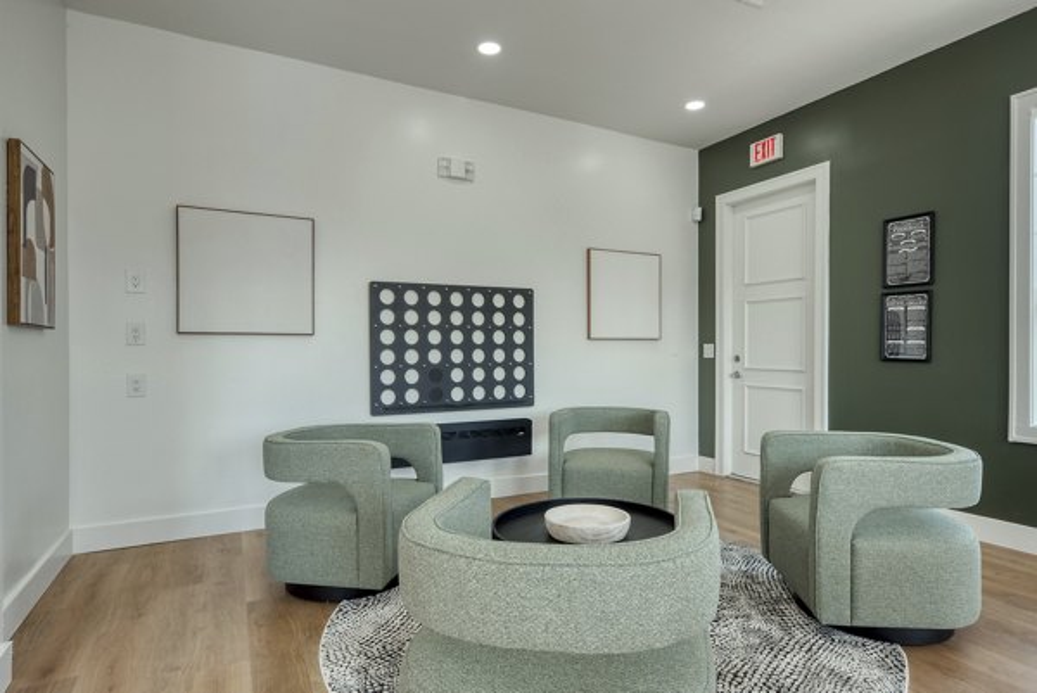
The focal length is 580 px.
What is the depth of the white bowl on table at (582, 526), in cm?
201.8
